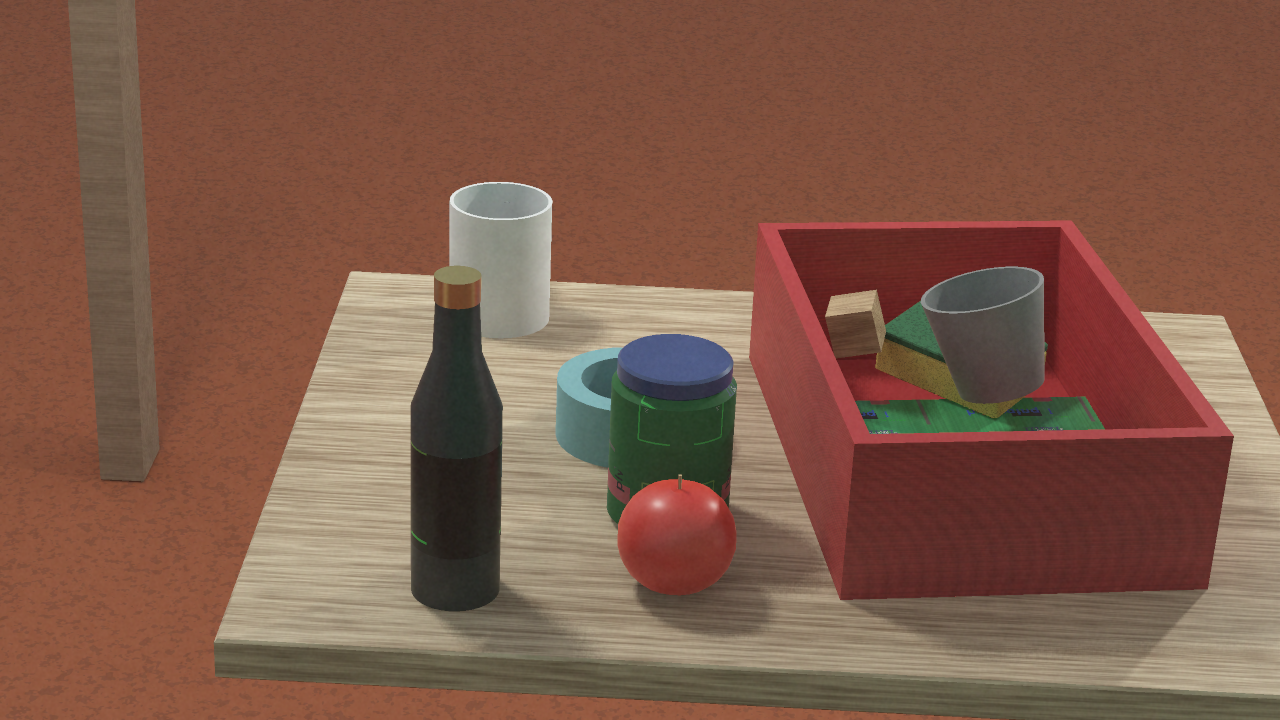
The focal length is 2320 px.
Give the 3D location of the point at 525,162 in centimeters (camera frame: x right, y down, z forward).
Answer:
(-21.3, -36.7, 430.2)

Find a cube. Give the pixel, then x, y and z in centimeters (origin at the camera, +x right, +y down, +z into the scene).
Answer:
[855, 324], at (16.1, -2.6, 172.8)

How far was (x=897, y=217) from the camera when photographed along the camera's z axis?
4.132 m

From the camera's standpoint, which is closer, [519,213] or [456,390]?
[456,390]

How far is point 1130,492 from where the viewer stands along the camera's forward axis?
5.137 feet

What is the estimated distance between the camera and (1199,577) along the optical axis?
1.603 m

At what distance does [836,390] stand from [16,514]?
69.22 inches

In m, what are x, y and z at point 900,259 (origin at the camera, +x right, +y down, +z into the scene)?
(0.211, -0.081, 1.877)

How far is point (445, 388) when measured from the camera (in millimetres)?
1480

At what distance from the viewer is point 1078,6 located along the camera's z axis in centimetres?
535.6

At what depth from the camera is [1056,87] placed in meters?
4.822

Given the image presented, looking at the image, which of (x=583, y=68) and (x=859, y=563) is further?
(x=583, y=68)

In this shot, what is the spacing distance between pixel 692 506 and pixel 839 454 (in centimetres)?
11.0

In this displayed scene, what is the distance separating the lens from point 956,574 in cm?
157.8

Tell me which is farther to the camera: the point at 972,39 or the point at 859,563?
the point at 972,39

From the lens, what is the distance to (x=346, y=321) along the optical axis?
1946 millimetres

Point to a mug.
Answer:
(505, 253)

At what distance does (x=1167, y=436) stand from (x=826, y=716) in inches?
48.19

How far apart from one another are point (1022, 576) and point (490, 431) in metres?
0.383
